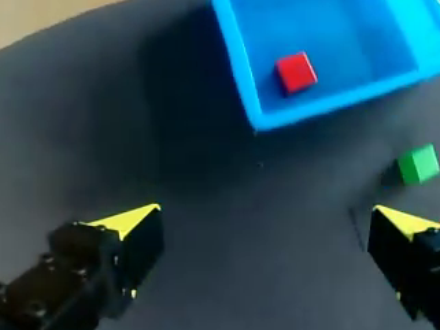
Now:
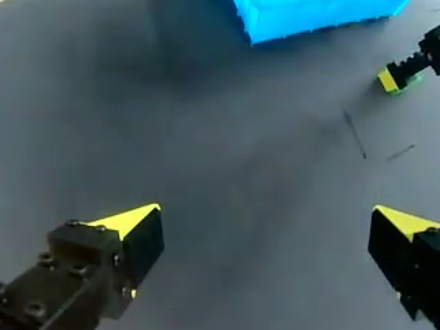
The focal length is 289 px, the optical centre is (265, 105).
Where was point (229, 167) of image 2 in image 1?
[226, 264]
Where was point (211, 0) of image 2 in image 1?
[212, 71]
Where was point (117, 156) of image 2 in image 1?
hidden
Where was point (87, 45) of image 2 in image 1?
[82, 123]
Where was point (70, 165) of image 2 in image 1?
hidden
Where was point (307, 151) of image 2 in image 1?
[304, 250]
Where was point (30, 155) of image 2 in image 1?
[44, 231]
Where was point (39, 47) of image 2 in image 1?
[36, 117]
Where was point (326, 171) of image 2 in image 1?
[320, 269]
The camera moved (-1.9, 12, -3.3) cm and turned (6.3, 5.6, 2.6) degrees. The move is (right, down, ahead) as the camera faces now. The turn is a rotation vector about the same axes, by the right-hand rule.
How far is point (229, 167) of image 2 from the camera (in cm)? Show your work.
Same point in image 1: (226, 264)
Lens distortion: too large to triangulate
Depth ≈ 24.9 cm
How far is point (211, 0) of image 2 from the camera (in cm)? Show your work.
Same point in image 1: (212, 71)
Lens distortion: too large to triangulate
Depth ≈ 31.3 cm
